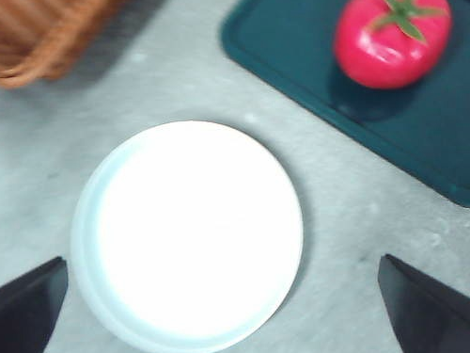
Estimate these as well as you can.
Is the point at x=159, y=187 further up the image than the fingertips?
yes
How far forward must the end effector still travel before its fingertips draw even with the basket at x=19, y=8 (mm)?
354
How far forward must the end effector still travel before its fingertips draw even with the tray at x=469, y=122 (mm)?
219
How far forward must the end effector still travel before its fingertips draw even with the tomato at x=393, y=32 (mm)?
201
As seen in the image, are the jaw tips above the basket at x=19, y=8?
no
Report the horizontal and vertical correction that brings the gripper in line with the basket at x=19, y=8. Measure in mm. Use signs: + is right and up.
-205, 65
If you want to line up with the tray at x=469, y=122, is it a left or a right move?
right
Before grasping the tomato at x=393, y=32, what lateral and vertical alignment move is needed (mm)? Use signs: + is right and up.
116, 53
